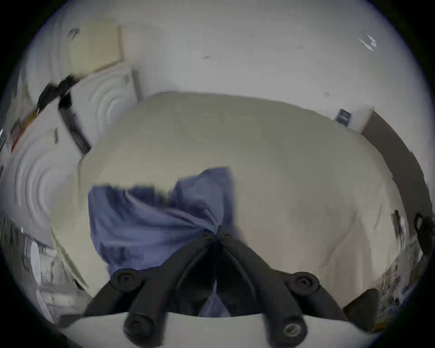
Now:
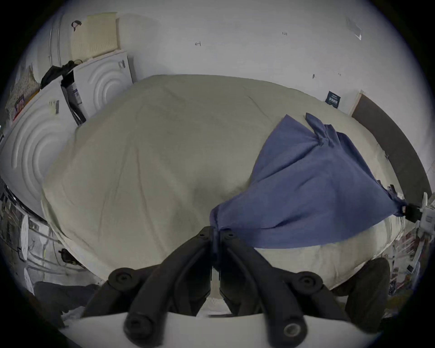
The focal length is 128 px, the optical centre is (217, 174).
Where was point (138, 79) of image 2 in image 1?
[143, 97]
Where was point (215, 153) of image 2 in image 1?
[243, 233]
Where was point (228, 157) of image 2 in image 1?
[255, 236]
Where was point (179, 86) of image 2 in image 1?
[190, 116]
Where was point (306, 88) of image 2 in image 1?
[318, 106]
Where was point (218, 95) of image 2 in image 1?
[236, 133]
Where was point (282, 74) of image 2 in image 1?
[295, 93]
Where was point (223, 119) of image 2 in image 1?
[247, 179]
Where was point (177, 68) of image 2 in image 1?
[185, 86]
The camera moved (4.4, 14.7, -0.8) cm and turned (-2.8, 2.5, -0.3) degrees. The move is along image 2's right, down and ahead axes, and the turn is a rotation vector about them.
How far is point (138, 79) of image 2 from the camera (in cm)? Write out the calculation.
Same point in image 1: (143, 97)
Lens distortion: too large to triangulate
Estimated depth ~ 85.4 cm
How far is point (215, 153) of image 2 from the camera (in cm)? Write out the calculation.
Same point in image 1: (243, 233)
Lens distortion: too large to triangulate
Estimated depth ~ 25.2 cm
